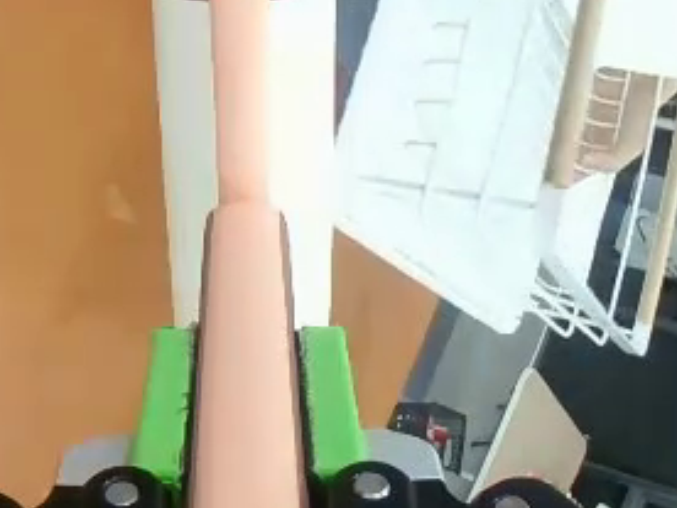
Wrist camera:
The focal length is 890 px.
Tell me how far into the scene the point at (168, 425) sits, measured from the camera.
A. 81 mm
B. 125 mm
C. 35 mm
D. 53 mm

B.

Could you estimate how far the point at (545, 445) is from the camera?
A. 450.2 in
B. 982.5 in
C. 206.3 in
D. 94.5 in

D.

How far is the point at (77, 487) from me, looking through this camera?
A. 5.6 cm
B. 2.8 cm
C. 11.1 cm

C.

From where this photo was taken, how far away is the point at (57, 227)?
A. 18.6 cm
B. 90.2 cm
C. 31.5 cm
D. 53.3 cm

D.

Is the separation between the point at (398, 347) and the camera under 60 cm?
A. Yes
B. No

B.

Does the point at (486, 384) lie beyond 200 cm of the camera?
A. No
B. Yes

B.

